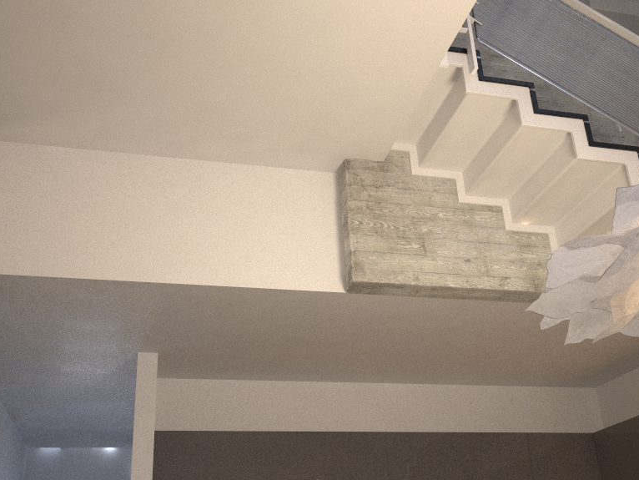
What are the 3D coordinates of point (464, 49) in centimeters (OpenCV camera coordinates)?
(77, -101, 400)

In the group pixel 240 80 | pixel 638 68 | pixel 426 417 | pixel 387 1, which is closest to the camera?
pixel 387 1

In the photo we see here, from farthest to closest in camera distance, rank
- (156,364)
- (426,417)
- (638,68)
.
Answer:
(426,417) → (156,364) → (638,68)

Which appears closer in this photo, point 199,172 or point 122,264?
point 122,264

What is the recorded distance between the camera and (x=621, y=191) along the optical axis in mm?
1588

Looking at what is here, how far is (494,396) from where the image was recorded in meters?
6.35

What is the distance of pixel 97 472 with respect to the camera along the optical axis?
7885 mm

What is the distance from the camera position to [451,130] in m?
4.29

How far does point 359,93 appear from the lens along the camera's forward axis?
4.01m

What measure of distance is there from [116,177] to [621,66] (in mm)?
2946

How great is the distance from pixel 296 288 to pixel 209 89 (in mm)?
1208

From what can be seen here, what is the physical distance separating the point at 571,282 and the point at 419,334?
3.35 m

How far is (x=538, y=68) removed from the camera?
4019mm

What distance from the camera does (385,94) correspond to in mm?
4023

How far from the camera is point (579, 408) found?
6501 millimetres

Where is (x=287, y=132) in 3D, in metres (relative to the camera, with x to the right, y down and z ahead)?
(-0.18, -0.62, 4.30)

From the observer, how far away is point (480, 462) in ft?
18.6

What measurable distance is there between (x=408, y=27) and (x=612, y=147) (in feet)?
4.29

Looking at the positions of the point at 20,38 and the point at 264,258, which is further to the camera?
the point at 264,258

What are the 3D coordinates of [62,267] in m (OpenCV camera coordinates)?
(-1.39, 0.15, 4.01)

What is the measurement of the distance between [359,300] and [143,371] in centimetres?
169

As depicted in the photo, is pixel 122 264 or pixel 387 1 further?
pixel 122 264

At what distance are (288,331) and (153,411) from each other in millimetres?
1082
